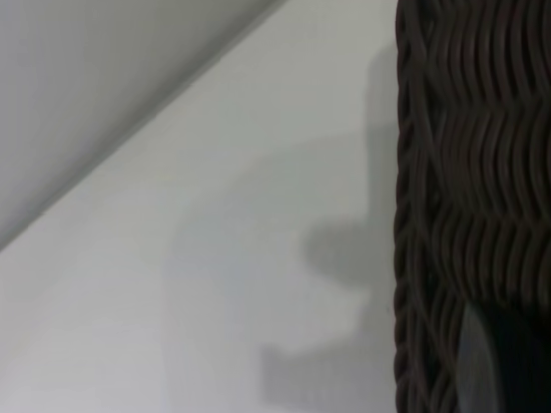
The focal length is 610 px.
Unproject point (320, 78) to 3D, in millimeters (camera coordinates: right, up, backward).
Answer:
(25, 71, -338)

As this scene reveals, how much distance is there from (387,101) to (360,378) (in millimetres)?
144

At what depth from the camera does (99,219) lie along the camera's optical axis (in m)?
0.358

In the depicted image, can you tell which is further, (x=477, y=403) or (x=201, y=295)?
(x=201, y=295)

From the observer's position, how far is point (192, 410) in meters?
0.323

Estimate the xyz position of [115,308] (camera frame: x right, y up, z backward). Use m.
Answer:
(-0.089, -0.057, -0.345)

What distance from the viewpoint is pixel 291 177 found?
331 mm

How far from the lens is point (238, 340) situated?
32.3 centimetres

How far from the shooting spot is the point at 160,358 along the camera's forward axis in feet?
1.088

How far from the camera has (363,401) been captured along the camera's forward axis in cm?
30.3

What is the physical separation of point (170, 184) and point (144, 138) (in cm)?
3.4

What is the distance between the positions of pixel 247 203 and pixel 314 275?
5.3 cm

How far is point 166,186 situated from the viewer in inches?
13.69

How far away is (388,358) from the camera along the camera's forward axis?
11.97 inches

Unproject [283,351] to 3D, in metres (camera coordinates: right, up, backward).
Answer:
(0.004, -0.075, -0.317)

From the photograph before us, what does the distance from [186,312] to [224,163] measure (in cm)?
8.4

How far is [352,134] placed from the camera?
32.7 cm

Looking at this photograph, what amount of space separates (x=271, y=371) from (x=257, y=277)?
49 mm

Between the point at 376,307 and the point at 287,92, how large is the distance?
0.127 m

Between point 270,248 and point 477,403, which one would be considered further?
point 270,248
